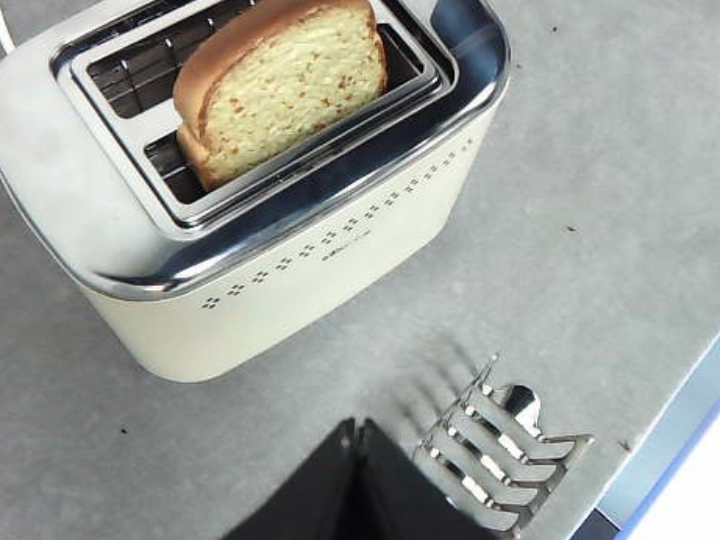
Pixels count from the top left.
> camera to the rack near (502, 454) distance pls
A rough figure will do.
Roughly 470mm
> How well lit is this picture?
It is brightly lit, with reflections on the shiny metal and soft shadows on the surface.
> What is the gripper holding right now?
Nothing, it looks empty.
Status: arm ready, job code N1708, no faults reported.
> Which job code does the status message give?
The job code is N1708.
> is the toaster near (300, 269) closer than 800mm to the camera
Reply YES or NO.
YES
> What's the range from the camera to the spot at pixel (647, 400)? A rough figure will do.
Roughly 493mm
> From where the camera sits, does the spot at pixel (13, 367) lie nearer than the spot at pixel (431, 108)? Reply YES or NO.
NO
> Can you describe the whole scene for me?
A cream and silver toaster with a slice of bread in one slot stands on a grey surface. A shiny metal rack lies near the edge of the surface, and the dark tip of a gripper shows at the bottom of the view.
